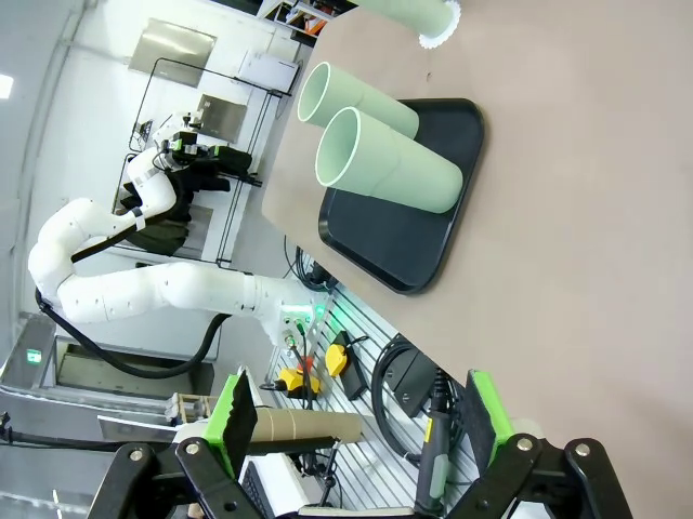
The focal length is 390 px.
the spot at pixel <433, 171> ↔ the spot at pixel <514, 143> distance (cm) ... 9.7
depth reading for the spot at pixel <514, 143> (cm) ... 38.1
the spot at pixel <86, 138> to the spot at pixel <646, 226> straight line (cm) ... 346.0
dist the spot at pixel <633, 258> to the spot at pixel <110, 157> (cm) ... 340.3
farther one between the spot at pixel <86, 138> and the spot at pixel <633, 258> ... spot at pixel <86, 138>
